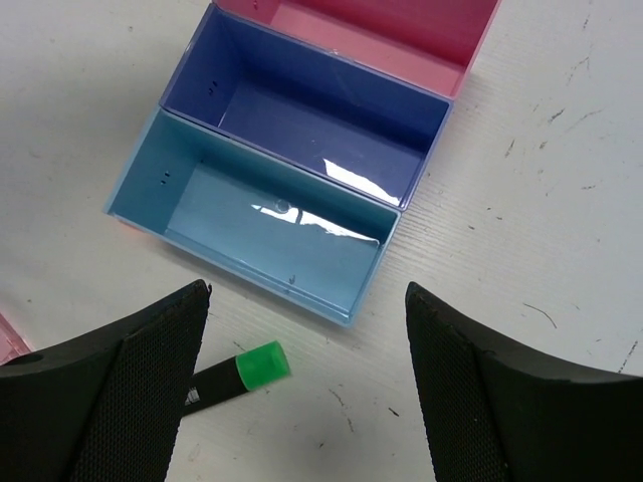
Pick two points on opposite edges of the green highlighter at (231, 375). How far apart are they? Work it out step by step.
True size ~ 2.7 cm
Endpoints: (225, 360), (239, 396)
Apparent size = sqrt((239 - 225)**2 + (396 - 360)**2) = 39 px
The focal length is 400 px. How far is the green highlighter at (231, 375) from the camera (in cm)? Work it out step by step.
Distance from the camera = focal length * true size / apparent size = 400 * 2.7 / 39 = 27.7 cm
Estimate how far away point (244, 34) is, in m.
0.261
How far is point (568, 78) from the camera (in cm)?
30.3
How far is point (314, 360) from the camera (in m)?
0.294
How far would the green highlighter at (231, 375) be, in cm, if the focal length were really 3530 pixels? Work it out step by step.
Distance from the camera = focal length * true size / apparent size = 3530 * 2.7 / 39 = 244.4 cm
